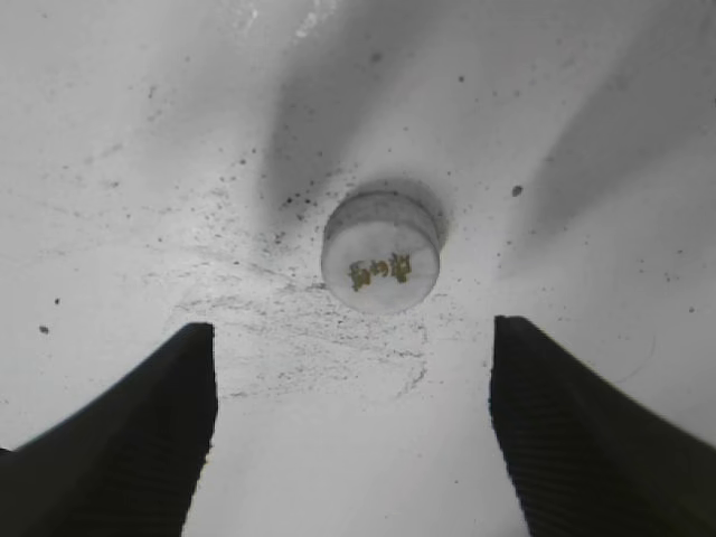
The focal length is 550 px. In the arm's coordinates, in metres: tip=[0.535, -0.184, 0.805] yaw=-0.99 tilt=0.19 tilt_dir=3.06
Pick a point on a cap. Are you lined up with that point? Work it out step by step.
Cap: at (380, 251)
Going straight down, the gripper lands at: (362, 308)
Gap right in the image ≈ 0.004 m
Gap up in the image ≈ 0.018 m
Image right, in the arm's axes = (cos(yaw), sin(yaw)) = (cos(-0.99), sin(-0.99)) = (0.549, -0.836)
Image up, in the arm's axes = (-sin(yaw), cos(yaw)) = (0.836, 0.549)
Move = gap right × image right + gap up × image up = 0.004 × (0.549, -0.836) + 0.018 × (0.836, 0.549) = (0.017, 0.007) m
Target = tip + move = (0.535, -0.184) + (0.017, 0.007) = (0.552, -0.177) m
Length of the move = √(0.017² + 0.007²) = 0.018 m
Lined up (within 0.02 m)? 0.018 < 0.02, so yes
